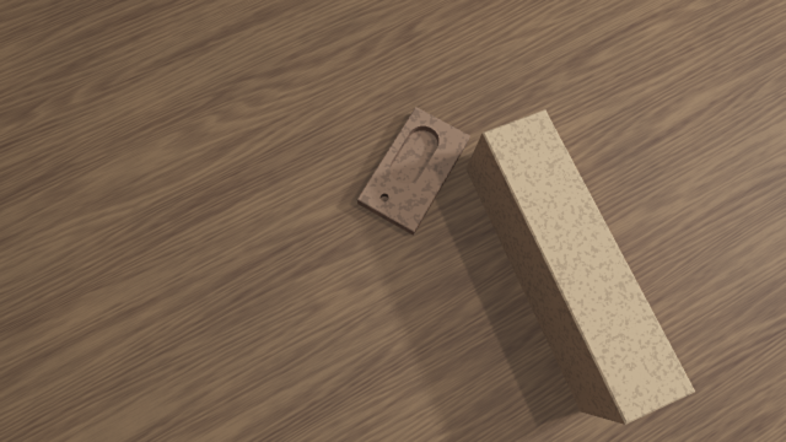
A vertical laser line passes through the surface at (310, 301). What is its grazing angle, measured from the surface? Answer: 90 deg
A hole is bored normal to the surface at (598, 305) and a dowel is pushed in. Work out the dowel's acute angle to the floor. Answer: 90 deg
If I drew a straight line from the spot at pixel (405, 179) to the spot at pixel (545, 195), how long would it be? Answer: 8.2 cm
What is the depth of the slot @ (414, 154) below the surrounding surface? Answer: 0.6 cm
